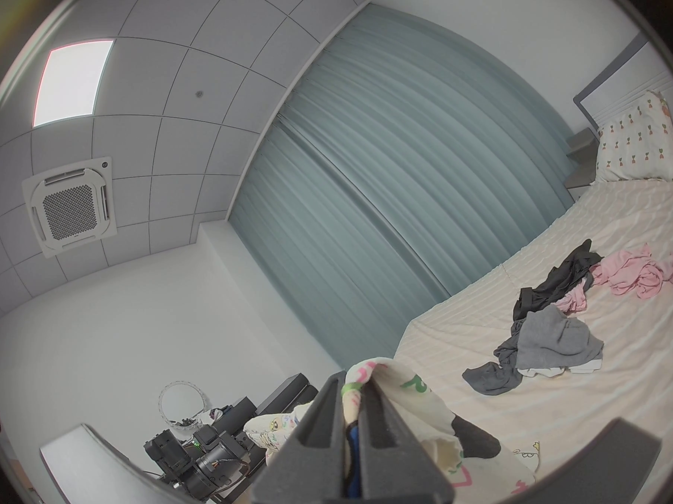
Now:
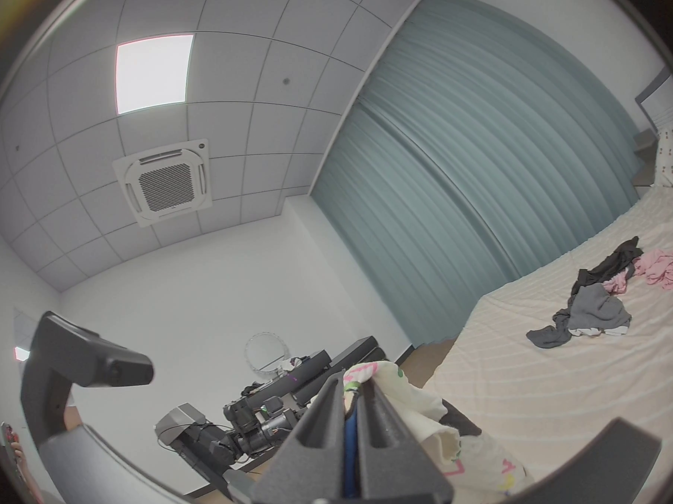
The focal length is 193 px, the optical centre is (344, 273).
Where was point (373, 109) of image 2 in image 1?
[292, 127]
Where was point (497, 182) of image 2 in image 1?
[417, 199]
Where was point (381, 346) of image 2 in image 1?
[312, 383]
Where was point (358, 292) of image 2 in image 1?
[281, 327]
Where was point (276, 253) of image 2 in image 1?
[189, 287]
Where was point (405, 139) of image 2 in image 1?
[321, 159]
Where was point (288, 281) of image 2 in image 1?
[202, 319]
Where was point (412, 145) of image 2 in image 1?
[329, 164]
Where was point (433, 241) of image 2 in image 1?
[354, 266]
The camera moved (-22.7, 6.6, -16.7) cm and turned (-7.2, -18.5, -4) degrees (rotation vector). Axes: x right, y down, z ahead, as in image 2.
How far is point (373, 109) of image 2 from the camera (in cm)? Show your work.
In image 1: (292, 127)
Lens distortion: too large to triangulate
Depth by eye ~ 172.9 cm
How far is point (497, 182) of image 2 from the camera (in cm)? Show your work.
In image 1: (417, 199)
Lens distortion: too large to triangulate
Depth by eye ~ 123.0 cm
